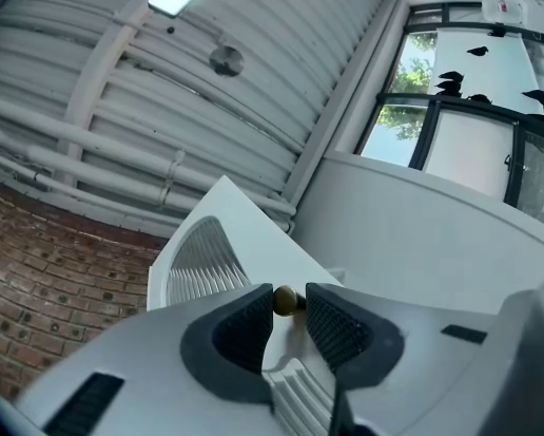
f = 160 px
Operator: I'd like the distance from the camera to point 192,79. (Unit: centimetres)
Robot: Close to 85.6 centimetres.
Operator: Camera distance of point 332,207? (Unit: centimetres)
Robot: Roughly 130.6 centimetres from the viewpoint.
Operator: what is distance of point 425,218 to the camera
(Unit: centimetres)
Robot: The depth is 72.1 centimetres.
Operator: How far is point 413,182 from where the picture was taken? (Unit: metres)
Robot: Its depth is about 0.807 metres.
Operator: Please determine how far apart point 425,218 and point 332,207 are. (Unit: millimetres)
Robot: ~720 millimetres
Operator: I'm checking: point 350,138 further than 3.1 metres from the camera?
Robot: no
